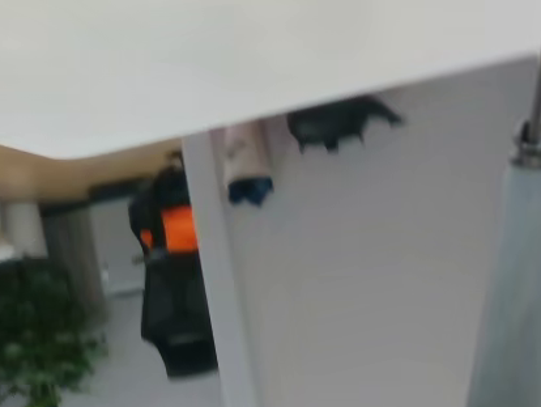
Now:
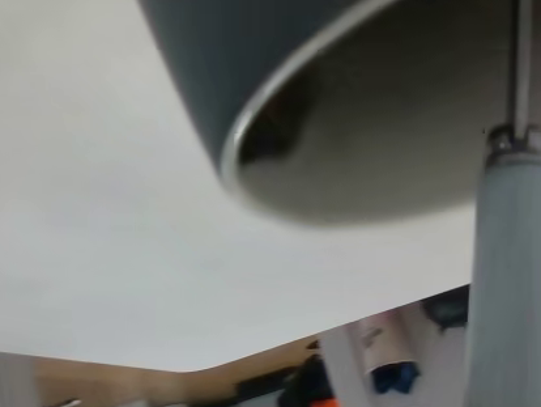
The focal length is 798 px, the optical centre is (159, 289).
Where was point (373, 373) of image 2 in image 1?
[229, 185]
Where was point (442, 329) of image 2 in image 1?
[301, 148]
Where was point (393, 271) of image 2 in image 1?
[287, 74]
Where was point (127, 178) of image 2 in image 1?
out of view
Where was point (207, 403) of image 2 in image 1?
[57, 204]
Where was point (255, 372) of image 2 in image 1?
[108, 176]
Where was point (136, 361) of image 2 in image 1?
[6, 142]
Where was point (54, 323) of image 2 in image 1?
out of view
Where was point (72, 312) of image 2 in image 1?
out of view
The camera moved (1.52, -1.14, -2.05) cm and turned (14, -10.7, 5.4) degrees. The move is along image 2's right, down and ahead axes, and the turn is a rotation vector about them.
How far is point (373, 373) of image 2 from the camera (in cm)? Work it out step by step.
In image 1: (229, 185)
Lens distortion: small
Corrected for the turn = (229, 185) rotated by (-14, 10.7, -5.4) degrees = (382, 367)
Disparity in x = 382 - 373 = 9 px, too small to triangulate
Estimated depth: about 141.3 cm
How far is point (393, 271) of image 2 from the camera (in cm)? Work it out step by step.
In image 1: (287, 74)
Lens distortion: small
Corrected for the turn = (287, 74) rotated by (-14, 10.7, -5.4) degrees = (427, 251)
Disparity in x = 427 - 393 = 34 px
Pixels from centre = 427 - 159 = 268 px
Depth = (focal length * move right - pixels from centre * move ahead) / disparity = (798 * 1.52 - 268 * (-2.05)) / 34 = (1212.96 - (-549.4)) / 34 = 1762.36 / 34 = 51.8 cm
